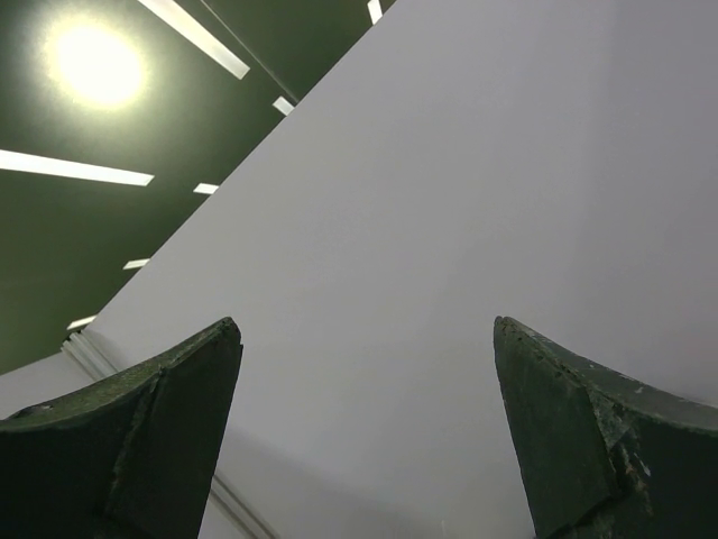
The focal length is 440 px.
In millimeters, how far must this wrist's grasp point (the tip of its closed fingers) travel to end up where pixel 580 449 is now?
77

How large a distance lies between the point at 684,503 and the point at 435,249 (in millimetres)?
643

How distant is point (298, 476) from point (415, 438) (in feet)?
0.73

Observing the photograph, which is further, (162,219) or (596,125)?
(162,219)

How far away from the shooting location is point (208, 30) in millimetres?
2283

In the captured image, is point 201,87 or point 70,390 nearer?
point 70,390

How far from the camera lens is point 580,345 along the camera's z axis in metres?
0.68

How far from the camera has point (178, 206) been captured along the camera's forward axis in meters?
3.22

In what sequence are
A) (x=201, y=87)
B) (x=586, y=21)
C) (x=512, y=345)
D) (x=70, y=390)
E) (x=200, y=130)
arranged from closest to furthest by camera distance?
1. (x=512, y=345)
2. (x=586, y=21)
3. (x=70, y=390)
4. (x=201, y=87)
5. (x=200, y=130)

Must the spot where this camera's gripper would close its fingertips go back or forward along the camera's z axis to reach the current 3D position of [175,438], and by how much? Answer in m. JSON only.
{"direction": "back", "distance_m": 0.050}

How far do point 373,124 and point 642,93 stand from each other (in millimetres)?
393

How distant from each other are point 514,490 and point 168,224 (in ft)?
10.37

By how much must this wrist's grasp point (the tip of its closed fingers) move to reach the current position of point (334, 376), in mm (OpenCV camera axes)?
(-52, 163, 599)

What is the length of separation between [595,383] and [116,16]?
95.28 inches

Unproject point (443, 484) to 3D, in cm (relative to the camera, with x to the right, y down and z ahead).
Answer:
(13.5, 36.7, 74.6)

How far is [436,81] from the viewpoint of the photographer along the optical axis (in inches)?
26.10

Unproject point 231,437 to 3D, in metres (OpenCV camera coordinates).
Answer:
(-0.240, 0.302, 0.788)

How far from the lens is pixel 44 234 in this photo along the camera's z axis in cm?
249.5

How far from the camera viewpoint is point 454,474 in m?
0.74

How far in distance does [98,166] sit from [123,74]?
566 millimetres

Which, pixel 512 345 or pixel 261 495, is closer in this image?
pixel 512 345

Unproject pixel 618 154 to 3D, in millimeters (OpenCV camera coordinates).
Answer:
(375, -170, 641)

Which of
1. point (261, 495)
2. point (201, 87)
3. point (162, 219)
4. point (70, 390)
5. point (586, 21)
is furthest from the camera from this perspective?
point (162, 219)

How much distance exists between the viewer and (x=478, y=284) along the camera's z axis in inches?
27.37

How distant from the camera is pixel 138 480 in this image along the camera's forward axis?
83mm

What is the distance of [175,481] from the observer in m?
0.10

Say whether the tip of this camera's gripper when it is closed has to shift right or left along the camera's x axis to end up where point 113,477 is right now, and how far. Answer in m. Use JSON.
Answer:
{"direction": "left", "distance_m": 0.045}
